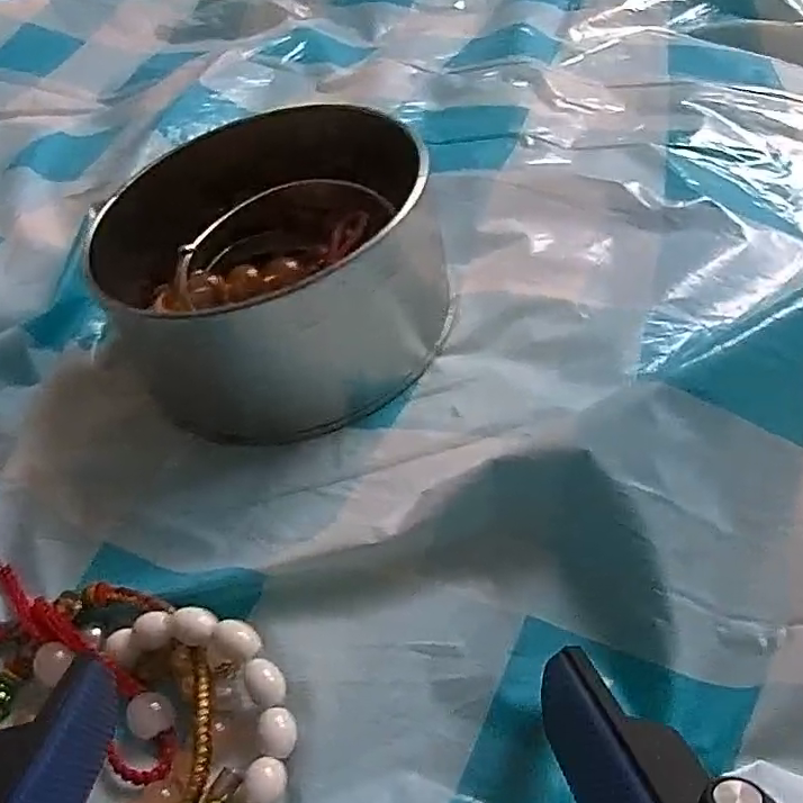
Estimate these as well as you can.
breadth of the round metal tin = 8.5 cm.
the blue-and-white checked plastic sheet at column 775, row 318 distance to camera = 13.4 cm.
